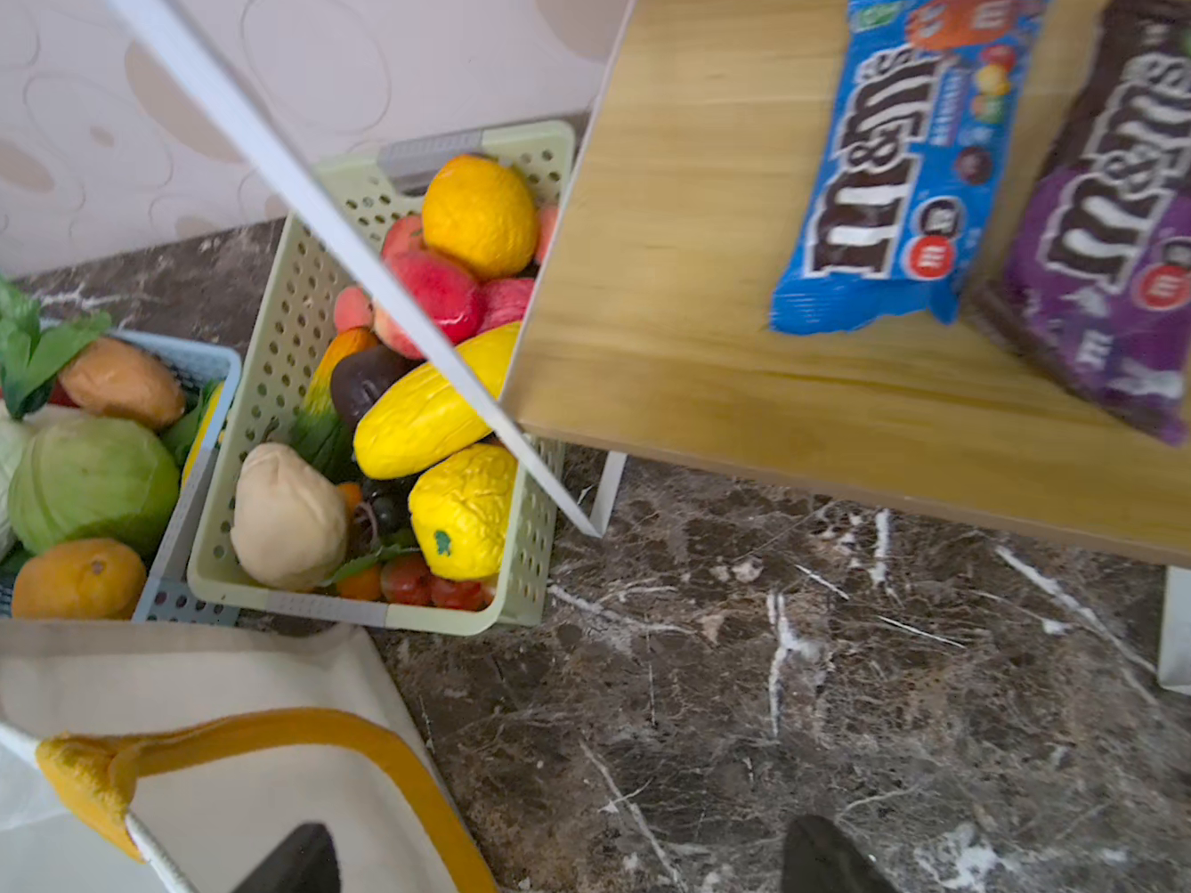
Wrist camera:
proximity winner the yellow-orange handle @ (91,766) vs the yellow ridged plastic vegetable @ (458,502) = yellow-orange handle
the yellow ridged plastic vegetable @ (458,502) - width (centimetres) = 5.4
